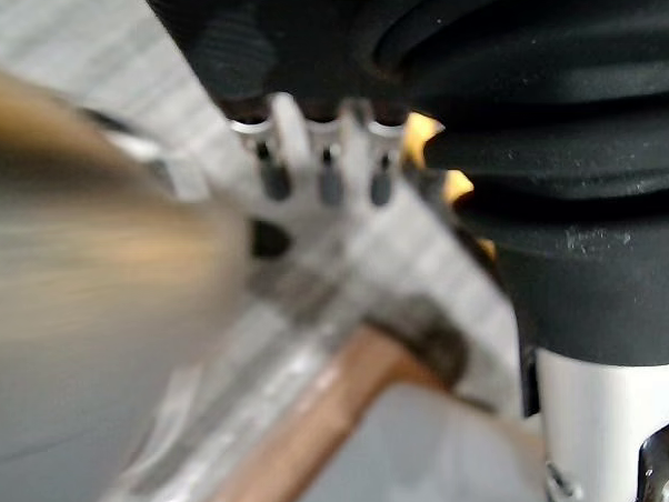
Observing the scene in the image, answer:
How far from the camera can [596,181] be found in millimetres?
47

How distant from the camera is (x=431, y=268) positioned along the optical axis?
0.601m

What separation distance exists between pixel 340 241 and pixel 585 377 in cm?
49.6

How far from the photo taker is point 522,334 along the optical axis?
86 mm

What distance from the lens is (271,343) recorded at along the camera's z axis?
538 millimetres

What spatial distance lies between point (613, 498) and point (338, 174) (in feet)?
0.532

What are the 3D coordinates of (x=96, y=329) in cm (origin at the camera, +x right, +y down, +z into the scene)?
(-6.9, 2.3, 9.8)

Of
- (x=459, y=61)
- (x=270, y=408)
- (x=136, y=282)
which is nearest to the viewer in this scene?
(x=459, y=61)

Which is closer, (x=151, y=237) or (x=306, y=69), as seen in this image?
(x=306, y=69)

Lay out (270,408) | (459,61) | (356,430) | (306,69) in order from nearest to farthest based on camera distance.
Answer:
(459,61) → (306,69) → (356,430) → (270,408)

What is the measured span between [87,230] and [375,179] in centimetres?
12.4

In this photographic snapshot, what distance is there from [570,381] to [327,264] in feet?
1.602

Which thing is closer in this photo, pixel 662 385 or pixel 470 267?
pixel 662 385

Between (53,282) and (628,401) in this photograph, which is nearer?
(628,401)

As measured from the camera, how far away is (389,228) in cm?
58.3

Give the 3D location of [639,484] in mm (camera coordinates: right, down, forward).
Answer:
(80, 61, 82)

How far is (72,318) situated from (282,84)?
0.276 ft

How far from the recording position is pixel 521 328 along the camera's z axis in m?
0.084

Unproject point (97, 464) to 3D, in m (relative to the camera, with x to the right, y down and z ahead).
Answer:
(-0.078, 0.070, 0.109)

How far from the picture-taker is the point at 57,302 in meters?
0.092

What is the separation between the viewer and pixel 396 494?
268mm

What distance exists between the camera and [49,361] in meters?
0.091
